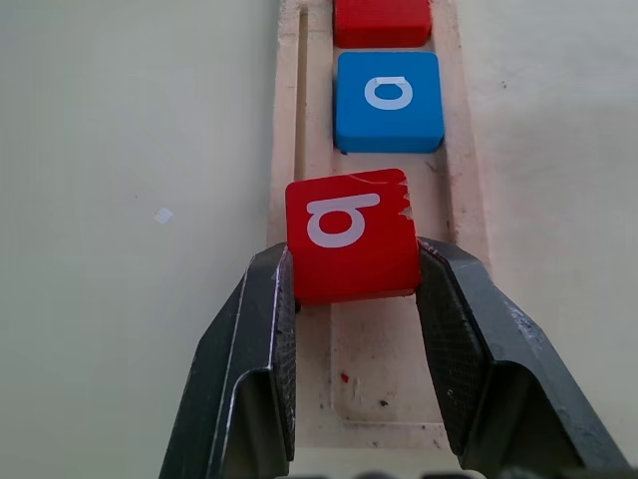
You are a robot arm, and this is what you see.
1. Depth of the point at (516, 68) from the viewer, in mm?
Approximately 141 millimetres
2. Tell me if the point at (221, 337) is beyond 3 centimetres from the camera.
Yes
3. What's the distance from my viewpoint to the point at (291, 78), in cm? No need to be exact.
Approximately 14 centimetres
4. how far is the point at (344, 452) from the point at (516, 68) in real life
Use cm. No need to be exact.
Approximately 14 centimetres
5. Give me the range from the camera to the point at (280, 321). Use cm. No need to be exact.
Approximately 7 centimetres
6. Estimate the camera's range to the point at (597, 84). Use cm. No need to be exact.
Approximately 14 centimetres
